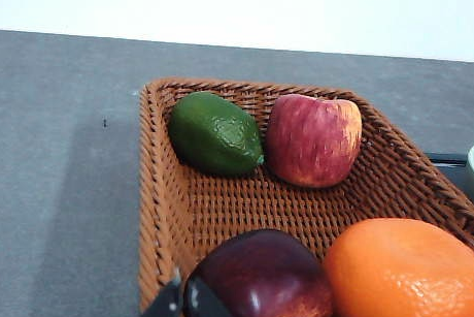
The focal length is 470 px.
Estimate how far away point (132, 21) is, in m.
0.688
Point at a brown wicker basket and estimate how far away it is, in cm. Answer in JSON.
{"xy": [191, 210], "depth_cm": 33.9}
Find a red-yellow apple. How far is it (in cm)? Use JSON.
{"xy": [312, 134], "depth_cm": 33.5}
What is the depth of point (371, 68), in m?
0.699
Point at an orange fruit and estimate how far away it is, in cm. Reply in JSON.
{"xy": [410, 287], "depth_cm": 21.1}
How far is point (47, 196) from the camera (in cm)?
35.5
